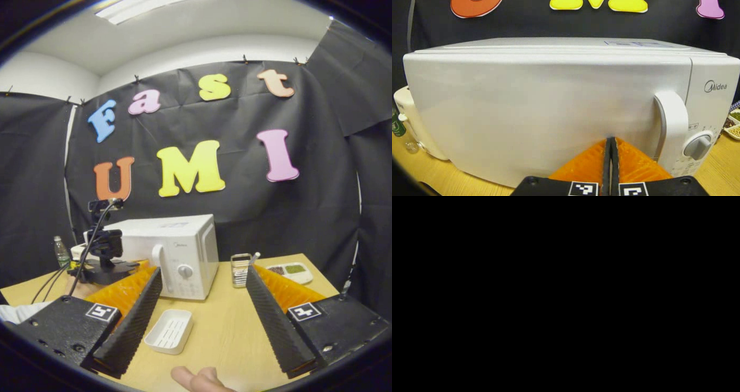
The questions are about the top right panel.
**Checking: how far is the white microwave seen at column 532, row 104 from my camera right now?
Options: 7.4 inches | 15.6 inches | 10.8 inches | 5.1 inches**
5.1 inches

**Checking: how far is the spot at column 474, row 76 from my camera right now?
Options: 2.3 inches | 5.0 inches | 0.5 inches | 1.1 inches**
5.0 inches

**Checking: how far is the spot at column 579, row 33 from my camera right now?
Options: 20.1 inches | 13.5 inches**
20.1 inches

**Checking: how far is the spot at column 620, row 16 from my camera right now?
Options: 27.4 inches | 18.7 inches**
18.7 inches

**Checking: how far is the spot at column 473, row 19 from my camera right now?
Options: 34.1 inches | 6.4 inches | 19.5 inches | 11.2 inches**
19.5 inches

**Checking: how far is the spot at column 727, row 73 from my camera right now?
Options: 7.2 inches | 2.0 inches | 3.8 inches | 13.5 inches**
3.8 inches

